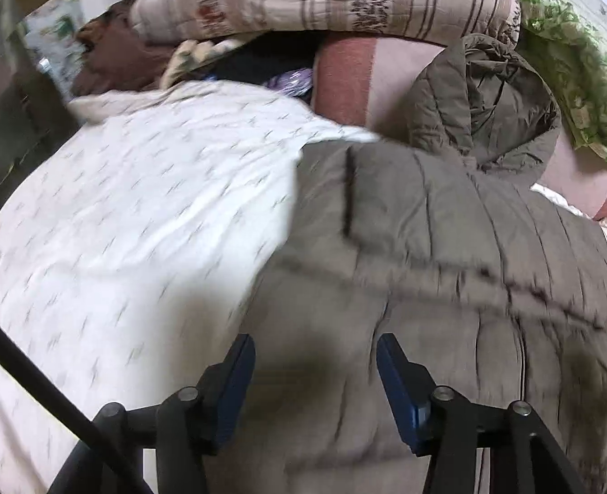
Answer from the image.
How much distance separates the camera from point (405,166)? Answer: About 24.2 cm.
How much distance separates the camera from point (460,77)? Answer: About 26.5 cm.
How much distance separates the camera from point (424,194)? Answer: About 23.1 cm.
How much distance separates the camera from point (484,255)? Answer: About 20.3 cm.
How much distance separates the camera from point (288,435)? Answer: About 14.9 cm.
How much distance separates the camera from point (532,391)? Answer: About 16.0 cm.
